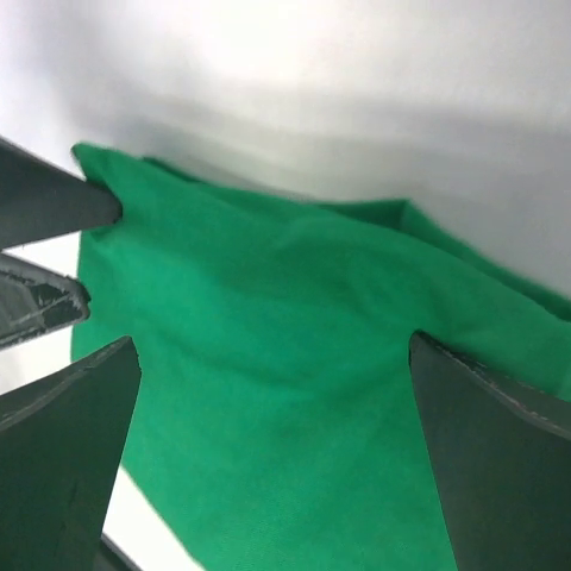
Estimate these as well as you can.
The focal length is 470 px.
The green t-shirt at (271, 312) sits 5.1 cm from the gripper's fingertips.
